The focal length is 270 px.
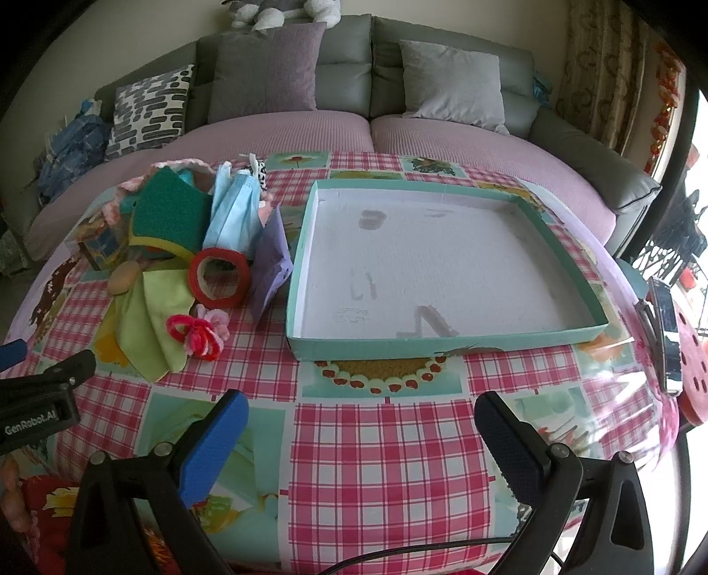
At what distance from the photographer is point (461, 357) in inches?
7.85

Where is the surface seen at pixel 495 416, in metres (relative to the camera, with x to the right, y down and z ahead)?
(0.049, 0.038, 0.084)

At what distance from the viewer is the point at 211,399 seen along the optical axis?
0.168 m

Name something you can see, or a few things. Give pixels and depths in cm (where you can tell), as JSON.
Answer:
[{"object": "round table", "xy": [381, 465], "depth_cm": 14.6}, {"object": "grey sofa", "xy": [354, 58]}, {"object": "patterned cushion", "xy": [148, 111]}]

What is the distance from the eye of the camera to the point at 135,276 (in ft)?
0.751

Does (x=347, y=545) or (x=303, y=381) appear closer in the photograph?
(x=347, y=545)

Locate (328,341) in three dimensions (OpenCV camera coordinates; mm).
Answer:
(-19, 19, 172)

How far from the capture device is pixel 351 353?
18.5 centimetres

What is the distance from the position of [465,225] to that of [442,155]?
1.062ft

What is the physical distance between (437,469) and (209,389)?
166mm

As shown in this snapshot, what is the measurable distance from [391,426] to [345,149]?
0.556 meters

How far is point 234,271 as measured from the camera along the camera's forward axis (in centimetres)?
24.9

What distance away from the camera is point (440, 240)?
284mm

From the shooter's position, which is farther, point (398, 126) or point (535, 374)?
point (398, 126)

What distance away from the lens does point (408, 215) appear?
0.313 meters

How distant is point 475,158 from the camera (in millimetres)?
520

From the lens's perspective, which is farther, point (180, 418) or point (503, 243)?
point (503, 243)

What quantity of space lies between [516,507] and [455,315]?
0.162 metres
